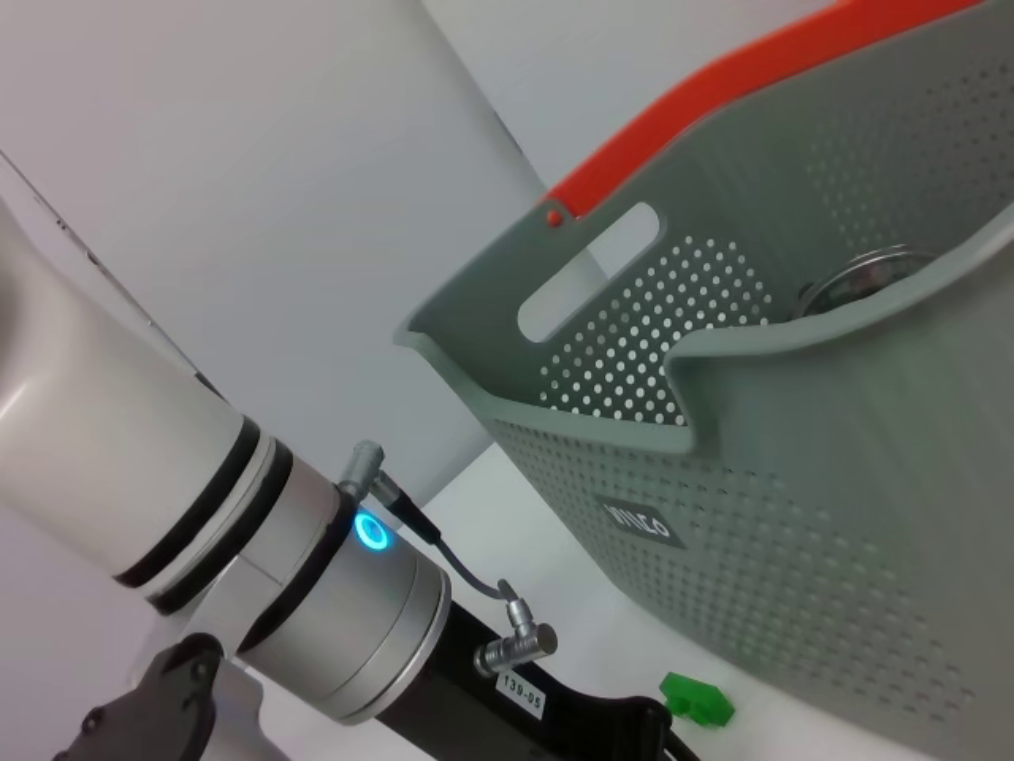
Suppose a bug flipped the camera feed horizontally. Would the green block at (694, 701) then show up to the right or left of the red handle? right
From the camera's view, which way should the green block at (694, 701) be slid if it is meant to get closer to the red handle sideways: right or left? right
